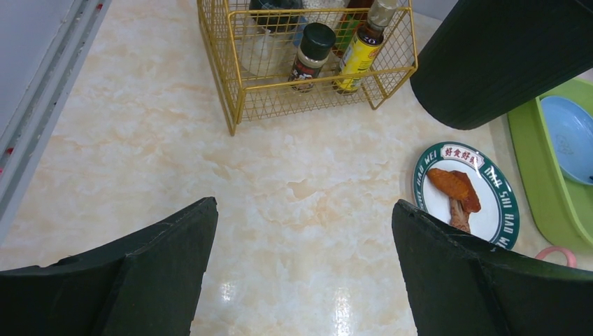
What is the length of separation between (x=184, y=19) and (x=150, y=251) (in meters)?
0.506

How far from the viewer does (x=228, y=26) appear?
32.0 centimetres

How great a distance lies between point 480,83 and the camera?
0.432 meters

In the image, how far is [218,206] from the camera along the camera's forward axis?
393 mm

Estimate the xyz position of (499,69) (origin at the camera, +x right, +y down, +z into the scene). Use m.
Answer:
(0.266, -0.132, 0.401)

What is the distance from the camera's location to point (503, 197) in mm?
512

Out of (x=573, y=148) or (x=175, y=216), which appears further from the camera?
(x=573, y=148)

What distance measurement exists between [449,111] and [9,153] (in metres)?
0.626

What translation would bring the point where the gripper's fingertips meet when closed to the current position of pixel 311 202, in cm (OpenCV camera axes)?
(1.4, 3.0, 28.2)

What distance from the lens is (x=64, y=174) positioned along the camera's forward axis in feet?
1.174

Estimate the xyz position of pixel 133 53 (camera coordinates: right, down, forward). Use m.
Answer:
(-0.249, -0.169, 0.442)

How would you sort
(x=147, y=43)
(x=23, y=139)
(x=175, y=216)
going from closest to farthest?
1. (x=175, y=216)
2. (x=23, y=139)
3. (x=147, y=43)

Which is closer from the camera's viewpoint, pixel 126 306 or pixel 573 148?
pixel 126 306

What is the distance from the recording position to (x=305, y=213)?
42.2 centimetres

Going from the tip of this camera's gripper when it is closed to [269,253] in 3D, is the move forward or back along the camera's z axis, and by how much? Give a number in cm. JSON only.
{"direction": "forward", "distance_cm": 23.9}

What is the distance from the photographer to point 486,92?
0.439m

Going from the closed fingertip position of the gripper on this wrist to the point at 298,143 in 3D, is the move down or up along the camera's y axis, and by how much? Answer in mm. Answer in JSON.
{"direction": "up", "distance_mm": 57}

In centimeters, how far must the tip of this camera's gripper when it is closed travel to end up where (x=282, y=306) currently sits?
26.7

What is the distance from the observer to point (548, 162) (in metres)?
0.484

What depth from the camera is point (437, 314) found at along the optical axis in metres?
0.097

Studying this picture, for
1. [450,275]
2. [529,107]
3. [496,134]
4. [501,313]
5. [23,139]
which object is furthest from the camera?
[496,134]

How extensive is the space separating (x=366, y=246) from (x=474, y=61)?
300 millimetres

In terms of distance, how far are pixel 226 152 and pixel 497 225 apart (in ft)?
1.473

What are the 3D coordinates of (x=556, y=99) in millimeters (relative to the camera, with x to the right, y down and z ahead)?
(547, -147, 639)

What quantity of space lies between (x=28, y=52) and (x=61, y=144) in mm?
161

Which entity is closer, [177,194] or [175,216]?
[175,216]

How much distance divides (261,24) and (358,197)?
0.891 ft
